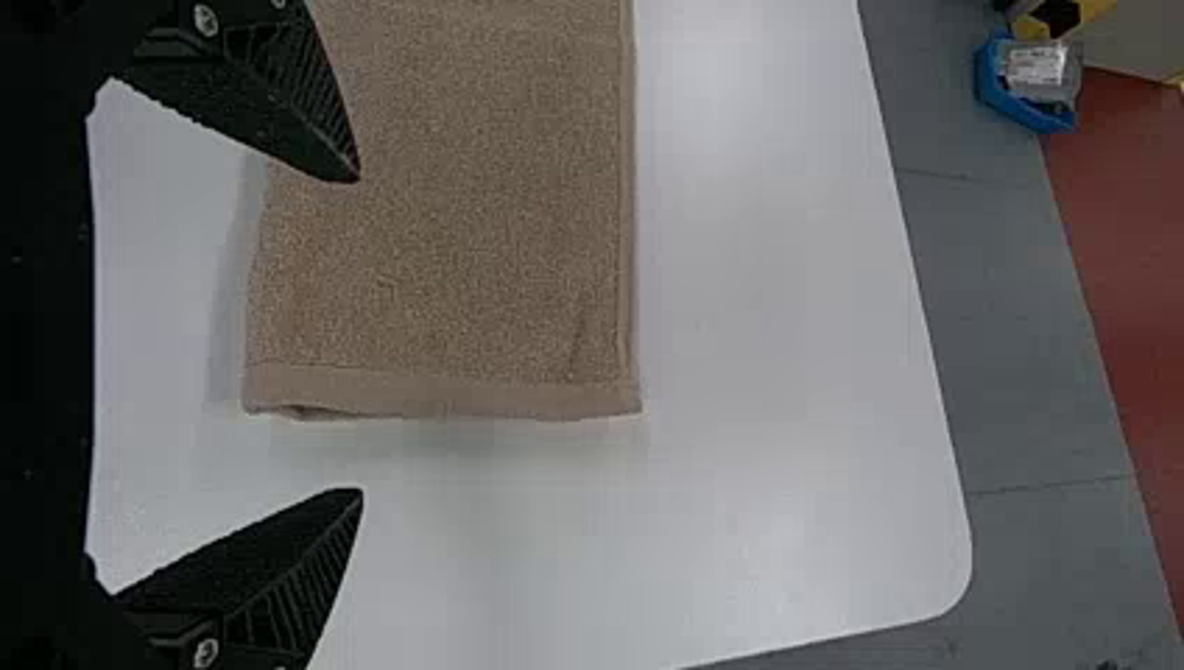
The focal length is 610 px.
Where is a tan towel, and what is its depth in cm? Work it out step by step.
Position in the image: (448, 235)
Edges: (263, 209), (629, 209)
Apparent size = 629 - 263 = 366 px
Real size ≈ 16.5 cm
Distance = focal length * real size / apparent size = 610 * 16.5 / 366 = 27.5 cm
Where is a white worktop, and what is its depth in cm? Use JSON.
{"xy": [783, 417], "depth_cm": 31.9}
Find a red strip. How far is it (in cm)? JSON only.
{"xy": [1115, 280], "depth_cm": 178.0}
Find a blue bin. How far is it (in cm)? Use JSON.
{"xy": [995, 87], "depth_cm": 172.7}
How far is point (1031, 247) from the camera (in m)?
1.686
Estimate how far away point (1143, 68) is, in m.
2.043
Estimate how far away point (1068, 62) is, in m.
1.696
